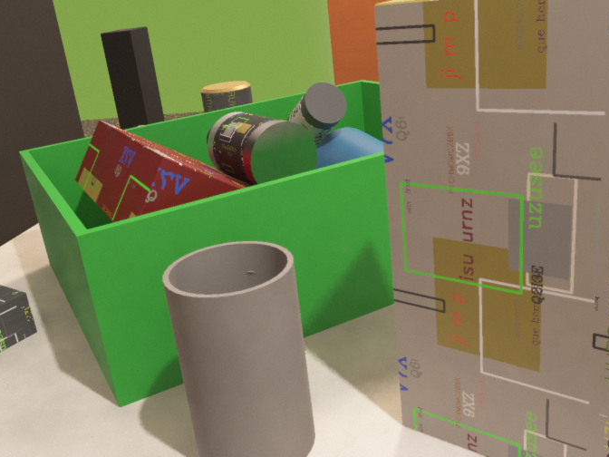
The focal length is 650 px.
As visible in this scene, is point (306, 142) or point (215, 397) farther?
point (306, 142)

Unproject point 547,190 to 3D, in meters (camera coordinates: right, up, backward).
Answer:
(0.101, 0.016, -0.274)

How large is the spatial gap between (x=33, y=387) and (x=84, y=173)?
7.97 inches

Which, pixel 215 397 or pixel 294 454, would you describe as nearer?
pixel 215 397

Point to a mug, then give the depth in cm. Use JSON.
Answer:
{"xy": [242, 350], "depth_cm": 31.6}

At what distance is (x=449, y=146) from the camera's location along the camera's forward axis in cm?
29.4

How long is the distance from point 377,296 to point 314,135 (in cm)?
22.9

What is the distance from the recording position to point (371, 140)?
0.652m

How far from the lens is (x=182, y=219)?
40.6cm

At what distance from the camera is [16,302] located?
51.0 cm

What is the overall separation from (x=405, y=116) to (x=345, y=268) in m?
0.194

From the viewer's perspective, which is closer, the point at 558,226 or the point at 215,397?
the point at 558,226

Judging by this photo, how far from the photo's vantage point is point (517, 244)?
0.954 ft

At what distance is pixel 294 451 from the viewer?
34.8cm

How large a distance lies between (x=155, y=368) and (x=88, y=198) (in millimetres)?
297

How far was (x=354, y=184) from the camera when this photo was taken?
462 mm

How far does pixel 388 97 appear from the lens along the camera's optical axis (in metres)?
0.304

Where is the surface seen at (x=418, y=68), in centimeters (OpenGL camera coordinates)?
(5.0, 7.1, -29.0)

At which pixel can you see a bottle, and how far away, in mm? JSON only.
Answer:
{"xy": [260, 148], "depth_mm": 502}
